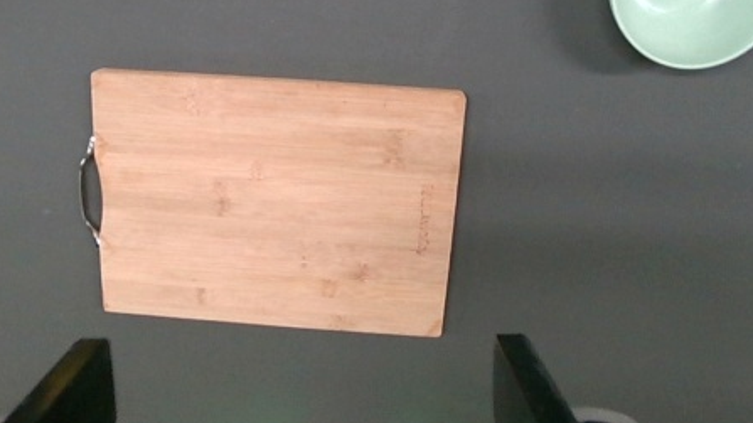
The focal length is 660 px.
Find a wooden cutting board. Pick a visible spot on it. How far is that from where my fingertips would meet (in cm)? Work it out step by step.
Where the fingertips would meet: at (306, 379), depth ≈ 16.4 cm
Wooden cutting board: at (268, 201), depth ≈ 59.7 cm
Forward = object depth − fingertip depth = 59.7 − 16.4 = 43.3 cm
Right of the fingertips ≈ -6.1 cm
Down from the fingertips ≈ 0.1 cm
Total distance = √(forward² + right² + down²) = √(43.3² + (-6.1)² + 0.1²) = 43.7 cm
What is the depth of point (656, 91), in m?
0.568
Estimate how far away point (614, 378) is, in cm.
63.9
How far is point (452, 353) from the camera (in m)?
0.640
